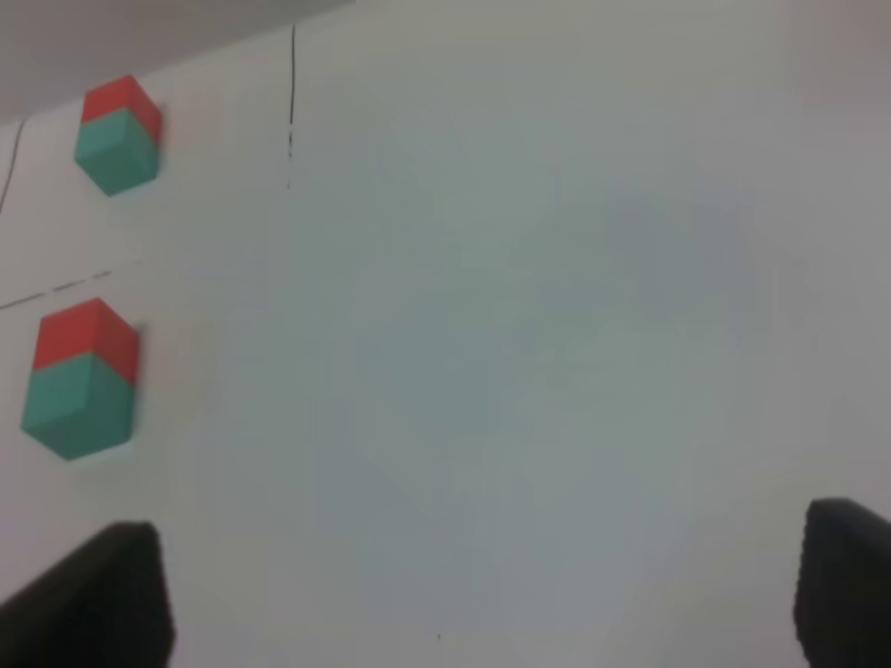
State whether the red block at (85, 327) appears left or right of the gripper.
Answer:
left
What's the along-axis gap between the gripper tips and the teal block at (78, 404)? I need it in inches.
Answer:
11.8 in
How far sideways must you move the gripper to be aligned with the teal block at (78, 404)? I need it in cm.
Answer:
left: 19.4 cm
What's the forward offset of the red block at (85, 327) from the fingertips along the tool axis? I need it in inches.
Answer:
13.6 in
